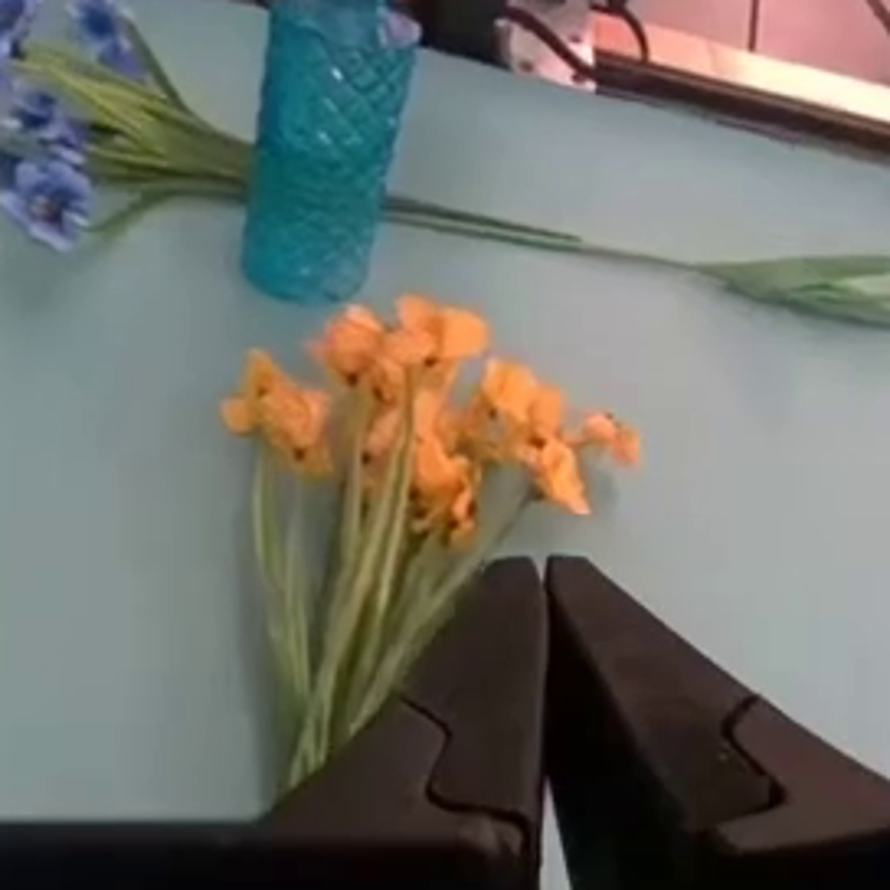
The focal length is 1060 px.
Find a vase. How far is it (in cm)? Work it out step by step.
Pixel: (345, 40)
Edges: (261, 114), (397, 130)
Size in the image = sqrt((397 - 261)^2 + (130 - 114)^2) = 137 px
Physical size: about 5.1 cm
Depth = focal length * physical size / size in the image = 1060 * 5.1 / 137 = 39.5 cm
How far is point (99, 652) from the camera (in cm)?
30.5
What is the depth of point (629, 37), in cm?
65.9
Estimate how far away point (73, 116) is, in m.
0.45
